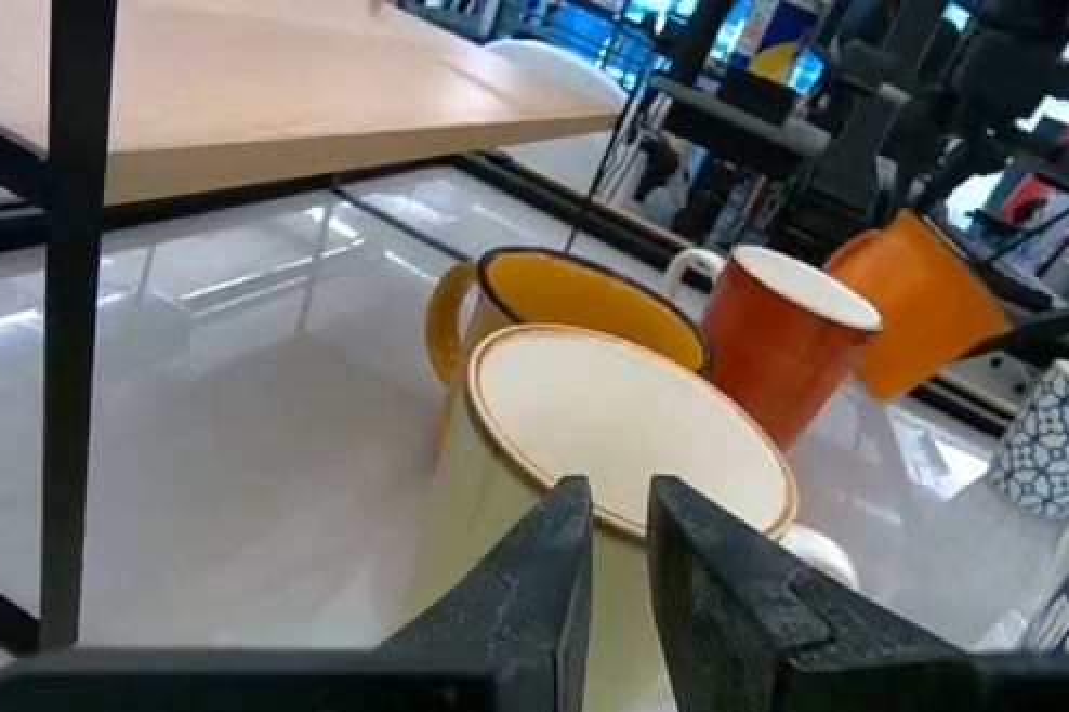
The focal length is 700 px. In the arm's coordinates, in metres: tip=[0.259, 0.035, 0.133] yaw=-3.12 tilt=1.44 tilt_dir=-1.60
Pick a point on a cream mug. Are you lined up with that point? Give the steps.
Cream mug: pixel (606, 433)
Where the gripper would land if lowered straight down: below the picture
Gap right in the picture ≈ 0.012 m
Gap up in the picture ≈ 0.070 m
Picture right, in the arm's axes = (cos(yaw), sin(yaw)) = (cos(-3.12), sin(-3.12)) = (-1.000, -0.022)
Picture up, in the arm's axes = (-sin(yaw), cos(yaw)) = (0.022, -1.000)
Move = gap right × picture right + gap up × picture up = 0.012 × (-1.000, -0.022) + 0.070 × (0.022, -1.000) = (-0.010, -0.070) m
Goal = tip + move = (0.259, 0.035) + (-0.010, -0.070) = (0.249, -0.035) m
Distance to move = √((-0.010)² + (-0.070)²) = 0.071 m
Lined up (within 0.02 m)? 0.071 ≥ 0.02, so no
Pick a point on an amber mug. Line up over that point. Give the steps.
Amber mug: pixel (576, 304)
Where the gripper would land if lowered straight down: below the picture
Gap right in the picture ≈ 0.019 m
Gap up in the picture ≈ 0.253 m
Picture right, in the arm's axes = (cos(yaw), sin(yaw)) = (cos(-3.12), sin(-3.12)) = (-1.000, -0.022)
Picture up, in the arm's axes = (-sin(yaw), cos(yaw)) = (0.022, -1.000)
Move = gap right × picture right + gap up × picture up = 0.019 × (-1.000, -0.022) + 0.253 × (0.022, -1.000) = (-0.013, -0.253) m
Goal = tip + move = (0.259, 0.035) + (-0.013, -0.253) = (0.246, -0.218) m
Distance to move = √((-0.013)² + (-0.253)²) = 0.253 m
Lined up before the move (within 0.02 m)? 0.253 ≥ 0.02, so no
